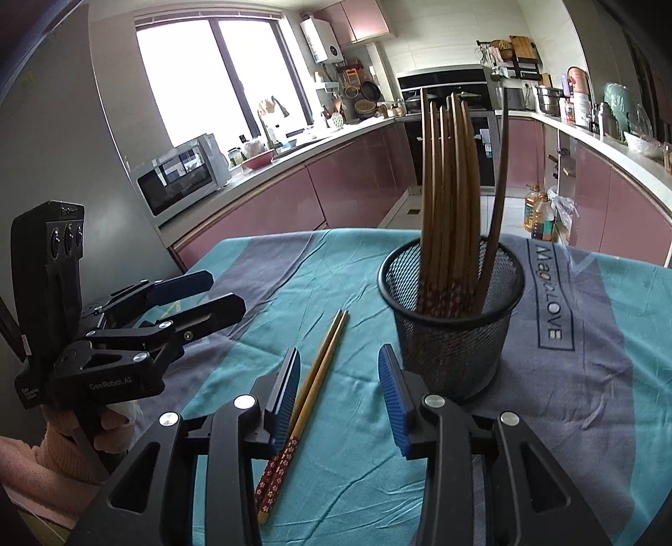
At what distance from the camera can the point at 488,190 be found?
185.1cm

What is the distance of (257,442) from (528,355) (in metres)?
0.202

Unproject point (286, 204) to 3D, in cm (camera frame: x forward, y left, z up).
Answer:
(99.9, 20.7, 35.2)

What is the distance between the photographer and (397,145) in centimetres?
200.8

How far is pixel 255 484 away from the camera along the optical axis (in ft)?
0.483

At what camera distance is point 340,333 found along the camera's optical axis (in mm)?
248

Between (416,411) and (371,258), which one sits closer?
(416,411)

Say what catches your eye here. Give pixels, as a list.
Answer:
- black mesh holder (452, 332)

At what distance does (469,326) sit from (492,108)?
97.44 inches

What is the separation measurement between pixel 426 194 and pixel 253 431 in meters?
0.162

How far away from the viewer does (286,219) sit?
1.008m

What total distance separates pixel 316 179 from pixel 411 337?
1151 mm

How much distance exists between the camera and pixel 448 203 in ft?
0.494

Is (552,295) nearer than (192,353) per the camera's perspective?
Yes

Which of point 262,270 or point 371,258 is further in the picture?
point 262,270

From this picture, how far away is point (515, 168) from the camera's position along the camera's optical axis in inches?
62.01

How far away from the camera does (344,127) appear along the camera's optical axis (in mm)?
1881

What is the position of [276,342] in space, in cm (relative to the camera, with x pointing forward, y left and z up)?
(26.6, 6.5, -5.5)
